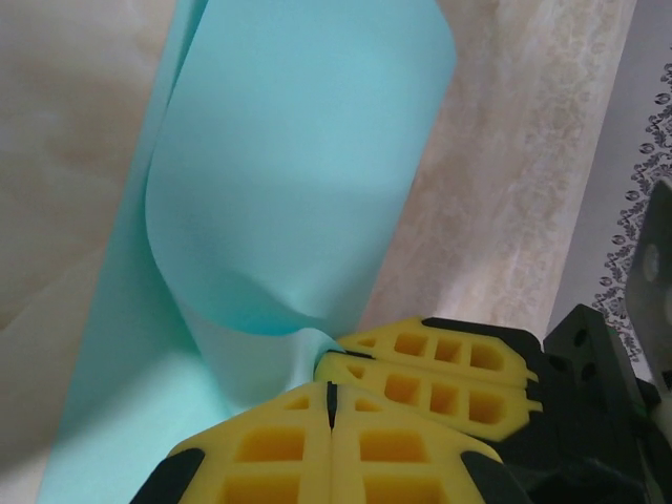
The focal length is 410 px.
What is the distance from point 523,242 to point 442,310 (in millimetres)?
141

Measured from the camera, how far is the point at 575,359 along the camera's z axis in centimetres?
13.8

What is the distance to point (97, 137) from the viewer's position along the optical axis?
72 mm

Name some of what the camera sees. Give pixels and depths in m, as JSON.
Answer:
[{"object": "paper", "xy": [306, 158], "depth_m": 0.113}]

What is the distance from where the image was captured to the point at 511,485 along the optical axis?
5.6 centimetres

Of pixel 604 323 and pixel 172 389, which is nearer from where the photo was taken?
pixel 172 389

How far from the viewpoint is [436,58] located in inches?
5.92

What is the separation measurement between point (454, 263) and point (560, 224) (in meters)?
0.277

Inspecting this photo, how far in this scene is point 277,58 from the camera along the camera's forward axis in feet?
0.318

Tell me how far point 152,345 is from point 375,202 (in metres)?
0.086

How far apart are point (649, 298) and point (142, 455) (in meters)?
0.141

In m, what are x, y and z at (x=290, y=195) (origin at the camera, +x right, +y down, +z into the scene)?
(-0.010, -0.016, 0.112)

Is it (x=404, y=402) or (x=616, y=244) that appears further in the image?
(x=616, y=244)

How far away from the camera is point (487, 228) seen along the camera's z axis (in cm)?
24.8

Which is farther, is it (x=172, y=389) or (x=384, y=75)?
(x=384, y=75)

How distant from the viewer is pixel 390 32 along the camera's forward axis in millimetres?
126

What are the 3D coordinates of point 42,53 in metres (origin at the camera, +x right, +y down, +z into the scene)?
(-0.044, -0.031, 0.063)

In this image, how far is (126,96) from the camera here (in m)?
0.074
